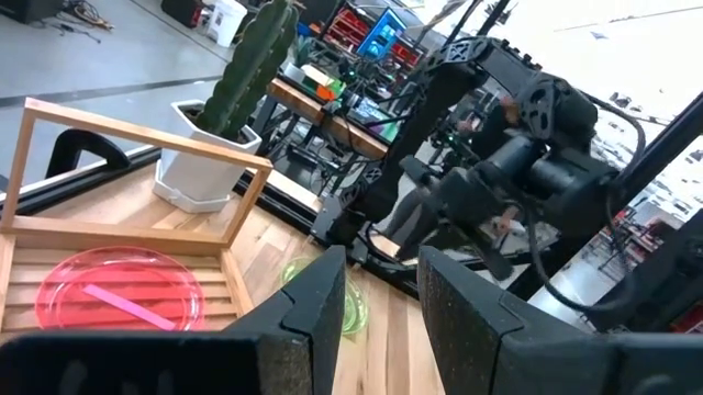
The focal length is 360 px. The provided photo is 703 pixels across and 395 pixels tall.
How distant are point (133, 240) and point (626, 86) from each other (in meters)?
5.643

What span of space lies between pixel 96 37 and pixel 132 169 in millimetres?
3580

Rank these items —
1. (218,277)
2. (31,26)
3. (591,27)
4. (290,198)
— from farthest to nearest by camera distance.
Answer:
(591,27) > (31,26) > (290,198) > (218,277)

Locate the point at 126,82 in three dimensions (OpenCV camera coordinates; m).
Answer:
(-1.822, -0.945, 2.827)

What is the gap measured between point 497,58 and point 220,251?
0.492 m

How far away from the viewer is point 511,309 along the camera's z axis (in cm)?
6.6

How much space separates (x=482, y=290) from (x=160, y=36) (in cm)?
511.0

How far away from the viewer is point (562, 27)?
4477 millimetres

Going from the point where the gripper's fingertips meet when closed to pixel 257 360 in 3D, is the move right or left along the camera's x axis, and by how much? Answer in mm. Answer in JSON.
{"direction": "left", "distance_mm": 19}

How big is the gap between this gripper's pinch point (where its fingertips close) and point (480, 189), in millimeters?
294

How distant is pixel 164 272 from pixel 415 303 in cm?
47.9

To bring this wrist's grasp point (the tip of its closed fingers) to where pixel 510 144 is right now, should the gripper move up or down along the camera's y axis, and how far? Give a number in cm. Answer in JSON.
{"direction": "up", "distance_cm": 8.4}

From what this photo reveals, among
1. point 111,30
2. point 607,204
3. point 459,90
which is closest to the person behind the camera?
point 607,204

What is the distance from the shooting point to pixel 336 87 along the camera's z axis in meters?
2.095

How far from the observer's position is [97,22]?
3468 mm

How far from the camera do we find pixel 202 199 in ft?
1.911

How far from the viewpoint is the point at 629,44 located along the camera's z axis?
167.08 inches

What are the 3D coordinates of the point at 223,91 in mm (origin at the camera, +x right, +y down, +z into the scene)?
(-199, -166, 541)

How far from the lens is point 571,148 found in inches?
14.62

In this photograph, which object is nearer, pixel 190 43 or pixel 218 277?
pixel 218 277

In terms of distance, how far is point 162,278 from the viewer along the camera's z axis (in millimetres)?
448

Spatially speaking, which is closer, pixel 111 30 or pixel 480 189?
pixel 480 189

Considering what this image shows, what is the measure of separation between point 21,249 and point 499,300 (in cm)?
49.9

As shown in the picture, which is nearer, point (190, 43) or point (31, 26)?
point (31, 26)

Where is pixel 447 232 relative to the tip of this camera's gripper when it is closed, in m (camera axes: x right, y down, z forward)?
(0.096, 0.017, 0.292)

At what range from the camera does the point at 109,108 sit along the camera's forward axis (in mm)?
2402

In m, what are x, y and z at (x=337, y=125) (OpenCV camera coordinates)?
(-0.076, -0.356, 1.696)
